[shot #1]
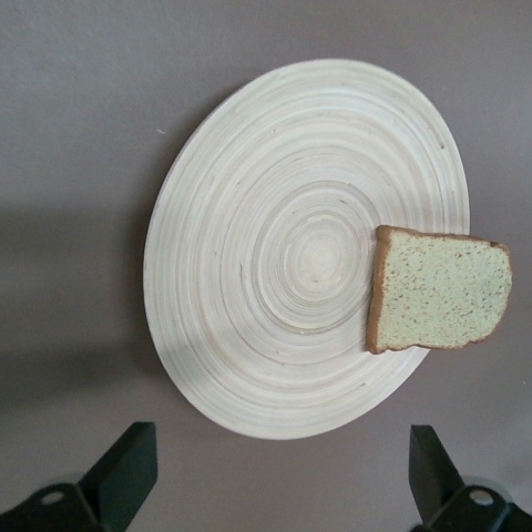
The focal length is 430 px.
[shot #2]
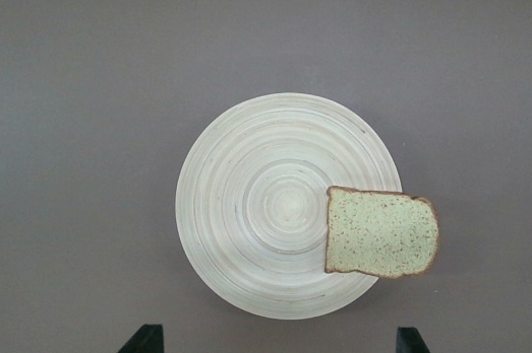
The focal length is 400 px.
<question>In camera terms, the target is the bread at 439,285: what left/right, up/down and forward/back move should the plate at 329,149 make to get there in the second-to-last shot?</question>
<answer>10.4 cm to the right; 10.6 cm down; 6.4 cm forward</answer>
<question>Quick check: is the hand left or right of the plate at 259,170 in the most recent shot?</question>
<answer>right</answer>
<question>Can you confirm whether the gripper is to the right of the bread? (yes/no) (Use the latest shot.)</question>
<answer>no</answer>
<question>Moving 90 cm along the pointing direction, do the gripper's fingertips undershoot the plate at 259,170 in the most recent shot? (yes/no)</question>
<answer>no</answer>
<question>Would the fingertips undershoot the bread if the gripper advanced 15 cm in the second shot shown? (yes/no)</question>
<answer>yes</answer>
